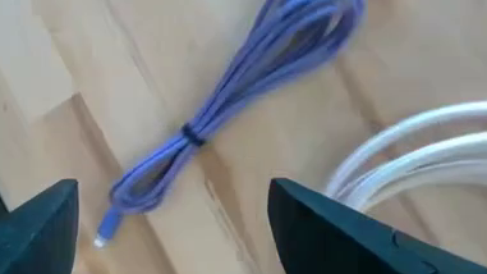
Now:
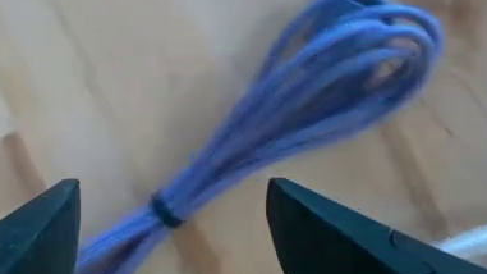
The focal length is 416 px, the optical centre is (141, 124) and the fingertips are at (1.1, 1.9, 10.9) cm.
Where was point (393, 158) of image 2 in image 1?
[346, 83]
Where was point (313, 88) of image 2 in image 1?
[289, 36]
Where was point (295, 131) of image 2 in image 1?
[279, 66]
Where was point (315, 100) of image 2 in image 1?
[290, 43]
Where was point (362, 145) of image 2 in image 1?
[324, 73]
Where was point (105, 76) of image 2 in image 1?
[143, 46]
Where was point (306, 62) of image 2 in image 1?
[280, 19]
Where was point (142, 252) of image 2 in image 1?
[175, 167]
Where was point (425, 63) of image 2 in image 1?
[357, 15]
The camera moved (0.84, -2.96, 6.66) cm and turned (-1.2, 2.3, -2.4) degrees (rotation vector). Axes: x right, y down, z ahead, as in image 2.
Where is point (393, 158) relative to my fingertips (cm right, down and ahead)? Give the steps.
In image 1: (346, 83)
Lens distortion: small
Without the rotation = (346, 83) rotated by (1.2, -2.3, 2.4) degrees = (328, 83)
Parallax in y = 83 − 158 = -75 px
Pixels from centre = 83 − 124 = -41 px
Depth = (focal length × move down − pixels from centre × move ahead) ÷ parallax = (416 × (-2.96) − (-41) × 6.66) ÷ (-75) = (-1231.36 − (-273.06)) ÷ (-75) = -958.3 ÷ (-75) = 12.8 cm
Right of the camera = (x − centre x) × depth ÷ focal length = (393 − 141) × 12.8 ÷ 416 = 7.8 cm
Down from the camera = (y − centre y) × depth ÷ focal length = (158 − 124) × 12.8 ÷ 416 = 1.0 cm
From the fingertips = (right, down, depth) − fingertips = (7.8, 1.0, 12.8) − (1.1, 1.9, 10.9) = (6.7, -0.9, 1.9) cm
If I closed now, would that point be between the fingertips? no
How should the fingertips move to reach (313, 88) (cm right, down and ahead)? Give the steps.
In image 1: (289, 36)
Lens distortion: small
Without the rotation = (289, 36) rotated by (1.2, -2.3, 2.4) degrees = (275, 34)
Parallax in y = 34 − 88 = -54 px
Pixels from centre = 34 − 124 = -90 px
Depth = (focal length × move down − pixels from centre × move ahead) ÷ parallax = (416 × (-2.96) − (-90) × 6.66) ÷ (-54) = (-1231.36 − (-599.4)) ÷ (-54) = -631.96 ÷ (-54) = 11.7 cm
Right of the camera = (x − centre x) × depth ÷ focal length = (313 − 141) × 11.7 ÷ 416 = 4.8 cm
Down from the camera = (y − centre y) × depth ÷ focal length = (88 − 124) × 11.7 ÷ 416 = -1.0 cm
From the fingertips = (right, down, depth) − fingertips = (4.8, -1.0, 11.7) − (1.1, 1.9, 10.9) = (3.7, -2.9, 0.8) cm
If I closed now, would that point be between the fingertips? no
